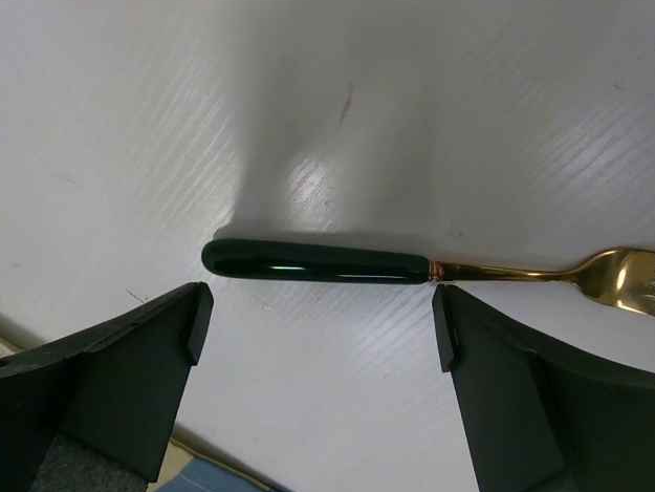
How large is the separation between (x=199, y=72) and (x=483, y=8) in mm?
88

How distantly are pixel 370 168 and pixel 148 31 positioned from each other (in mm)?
82

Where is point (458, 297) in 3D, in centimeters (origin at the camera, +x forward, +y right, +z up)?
(12.9, 4.1, -1.6)

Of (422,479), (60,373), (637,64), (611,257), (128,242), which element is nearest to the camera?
(60,373)

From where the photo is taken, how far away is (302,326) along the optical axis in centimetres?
17.4

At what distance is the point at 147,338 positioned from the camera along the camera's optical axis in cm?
10.9

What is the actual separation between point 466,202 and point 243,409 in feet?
0.476

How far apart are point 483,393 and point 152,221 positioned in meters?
0.131

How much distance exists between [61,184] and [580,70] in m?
0.183

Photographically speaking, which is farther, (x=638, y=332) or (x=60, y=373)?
(x=638, y=332)

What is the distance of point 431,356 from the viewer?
0.171 metres

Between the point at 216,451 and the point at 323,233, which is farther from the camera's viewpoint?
the point at 216,451

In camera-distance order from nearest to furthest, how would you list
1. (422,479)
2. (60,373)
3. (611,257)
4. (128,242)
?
1. (60,373)
2. (611,257)
3. (128,242)
4. (422,479)

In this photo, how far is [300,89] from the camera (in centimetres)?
13.0

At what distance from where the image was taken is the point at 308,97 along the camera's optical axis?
0.130 m

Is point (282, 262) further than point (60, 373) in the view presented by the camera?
Yes

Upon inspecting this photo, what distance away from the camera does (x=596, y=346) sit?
0.157m

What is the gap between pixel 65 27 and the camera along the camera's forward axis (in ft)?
0.432

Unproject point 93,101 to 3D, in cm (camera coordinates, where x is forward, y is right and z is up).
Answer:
(14.2, -8.1, 5.0)

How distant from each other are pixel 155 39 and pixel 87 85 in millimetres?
31

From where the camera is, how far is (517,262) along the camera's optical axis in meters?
0.145

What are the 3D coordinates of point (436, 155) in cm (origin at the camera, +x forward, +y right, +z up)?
(13.3, 3.5, 2.9)

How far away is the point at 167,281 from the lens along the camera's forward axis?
173 millimetres
